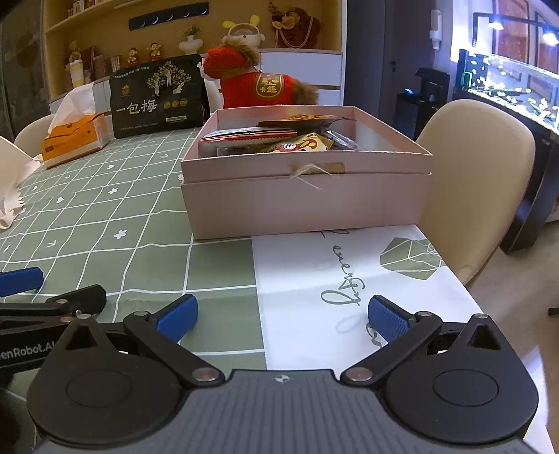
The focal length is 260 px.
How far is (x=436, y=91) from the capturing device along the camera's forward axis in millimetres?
1555

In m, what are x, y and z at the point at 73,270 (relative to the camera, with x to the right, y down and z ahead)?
(-0.182, 0.029, 0.172)

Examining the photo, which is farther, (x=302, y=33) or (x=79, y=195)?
(x=302, y=33)

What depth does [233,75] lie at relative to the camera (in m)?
0.404

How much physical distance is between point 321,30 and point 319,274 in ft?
5.333

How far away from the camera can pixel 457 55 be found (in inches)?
50.32

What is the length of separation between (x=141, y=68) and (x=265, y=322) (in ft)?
1.871

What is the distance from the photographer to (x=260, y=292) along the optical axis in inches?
6.46

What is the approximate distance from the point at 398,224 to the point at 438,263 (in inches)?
2.18

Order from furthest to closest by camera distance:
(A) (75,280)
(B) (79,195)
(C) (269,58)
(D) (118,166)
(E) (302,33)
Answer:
(E) (302,33), (C) (269,58), (D) (118,166), (B) (79,195), (A) (75,280)

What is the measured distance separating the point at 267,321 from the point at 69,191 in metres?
0.363

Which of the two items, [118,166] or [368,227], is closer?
[368,227]

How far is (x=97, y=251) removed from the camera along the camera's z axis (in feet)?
0.626

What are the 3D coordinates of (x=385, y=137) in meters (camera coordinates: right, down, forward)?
(0.113, -0.109, 0.254)

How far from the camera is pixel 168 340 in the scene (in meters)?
0.069

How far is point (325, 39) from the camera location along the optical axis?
1176 mm

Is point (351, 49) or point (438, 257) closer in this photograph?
point (438, 257)

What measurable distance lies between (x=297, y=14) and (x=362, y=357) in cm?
165.7

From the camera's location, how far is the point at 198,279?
0.563 feet

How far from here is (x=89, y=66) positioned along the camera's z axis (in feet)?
3.184

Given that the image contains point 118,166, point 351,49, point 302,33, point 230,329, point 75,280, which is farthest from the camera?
point 351,49

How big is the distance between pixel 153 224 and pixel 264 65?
1177 millimetres

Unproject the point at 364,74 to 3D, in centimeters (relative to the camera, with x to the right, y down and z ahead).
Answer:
(97.4, -189.8, 252.7)
